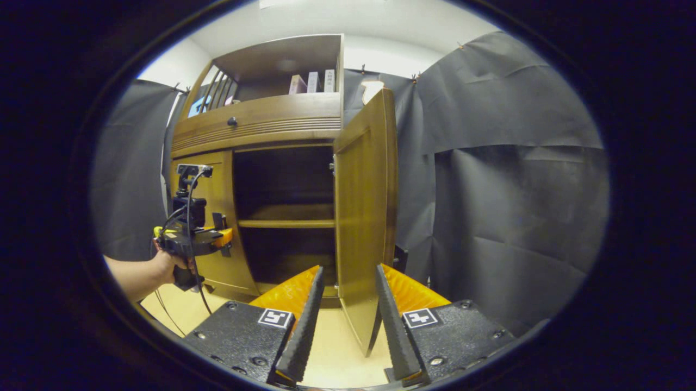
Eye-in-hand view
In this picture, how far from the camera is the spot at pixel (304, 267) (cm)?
approx. 62.5 centimeters

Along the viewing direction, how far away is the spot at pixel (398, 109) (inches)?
approx. 40.0 inches

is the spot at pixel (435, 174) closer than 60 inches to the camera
yes

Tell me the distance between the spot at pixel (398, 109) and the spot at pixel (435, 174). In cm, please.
approx. 56.4 centimeters

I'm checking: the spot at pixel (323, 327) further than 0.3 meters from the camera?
yes

